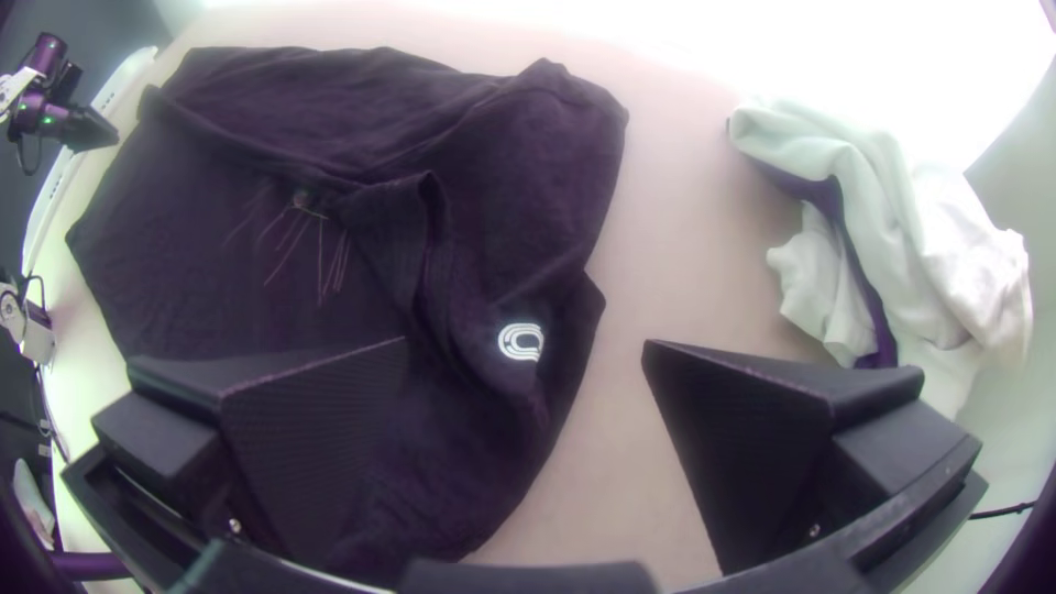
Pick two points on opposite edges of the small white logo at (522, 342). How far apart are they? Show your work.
Real span ≈ 2.2 cm
Opposite edges: (497, 342), (543, 342)
Span in the image = 543 - 497 = 46 px
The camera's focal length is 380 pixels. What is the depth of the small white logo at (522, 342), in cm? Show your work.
Depth = focal length * real span / span in the image = 380 * 2.2 / 46 = 18.2 cm
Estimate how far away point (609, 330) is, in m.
0.214
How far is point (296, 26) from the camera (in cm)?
35.9
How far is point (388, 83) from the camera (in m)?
0.285
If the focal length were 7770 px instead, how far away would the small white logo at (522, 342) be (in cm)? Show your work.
Depth = focal length * real span / span in the image = 7770 * 2.2 / 46 = 371.6 cm
